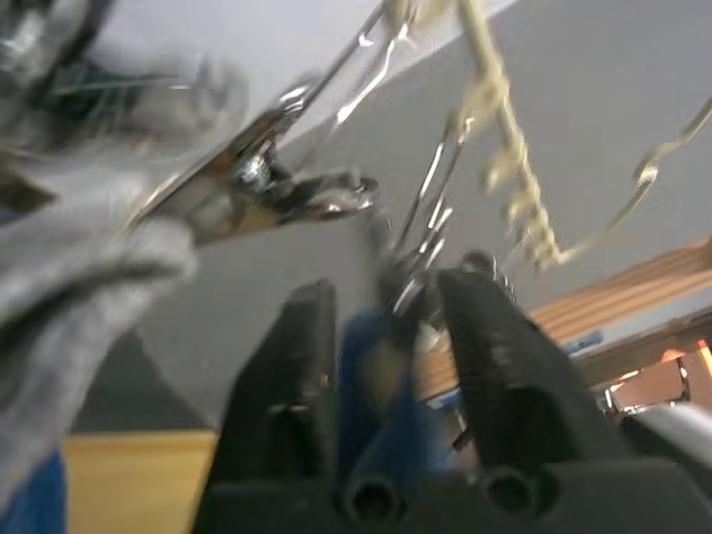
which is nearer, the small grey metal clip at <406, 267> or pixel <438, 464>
That's pixel <438, 464>.

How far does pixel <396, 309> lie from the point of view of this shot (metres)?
About 0.101 metres from the camera.

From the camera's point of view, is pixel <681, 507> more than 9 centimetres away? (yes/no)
no

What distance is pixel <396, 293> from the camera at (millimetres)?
Maybe 106 millimetres.

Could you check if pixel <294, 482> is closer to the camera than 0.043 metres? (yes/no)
no

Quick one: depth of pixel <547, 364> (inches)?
Somewhere near 2.7 inches.

